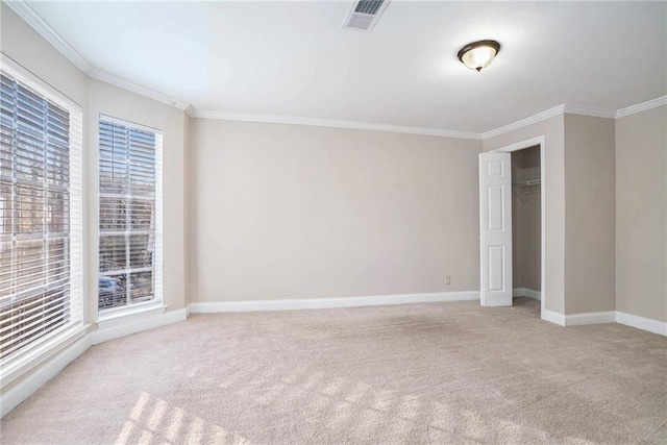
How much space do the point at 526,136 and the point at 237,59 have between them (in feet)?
12.2

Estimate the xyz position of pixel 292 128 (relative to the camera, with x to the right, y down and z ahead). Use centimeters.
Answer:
(-55, -126, 450)

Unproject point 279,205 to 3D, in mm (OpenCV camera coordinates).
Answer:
(-716, -222, 4453)

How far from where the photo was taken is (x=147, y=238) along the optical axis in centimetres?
366

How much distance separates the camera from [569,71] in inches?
118

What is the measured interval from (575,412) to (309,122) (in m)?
3.96

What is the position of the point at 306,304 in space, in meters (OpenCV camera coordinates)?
(-0.36, 1.12, 4.52)

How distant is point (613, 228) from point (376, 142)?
3.14 metres

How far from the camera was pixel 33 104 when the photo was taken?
2.42 m

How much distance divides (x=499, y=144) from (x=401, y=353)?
350 cm

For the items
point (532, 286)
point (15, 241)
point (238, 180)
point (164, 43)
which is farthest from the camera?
point (532, 286)

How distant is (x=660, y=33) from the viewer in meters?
2.38

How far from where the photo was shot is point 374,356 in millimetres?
2941

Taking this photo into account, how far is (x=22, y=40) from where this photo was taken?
2.24 meters

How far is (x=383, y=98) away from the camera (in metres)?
3.70

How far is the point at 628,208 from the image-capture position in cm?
395

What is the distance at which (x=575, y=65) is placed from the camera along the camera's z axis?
287cm

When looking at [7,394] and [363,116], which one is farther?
[363,116]

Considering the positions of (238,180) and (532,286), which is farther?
(532,286)

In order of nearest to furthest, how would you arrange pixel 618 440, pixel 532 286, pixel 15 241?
pixel 618 440 → pixel 15 241 → pixel 532 286

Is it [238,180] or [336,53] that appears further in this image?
[238,180]

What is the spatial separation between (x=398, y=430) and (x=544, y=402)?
1.06 m

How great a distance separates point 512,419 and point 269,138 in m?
3.85
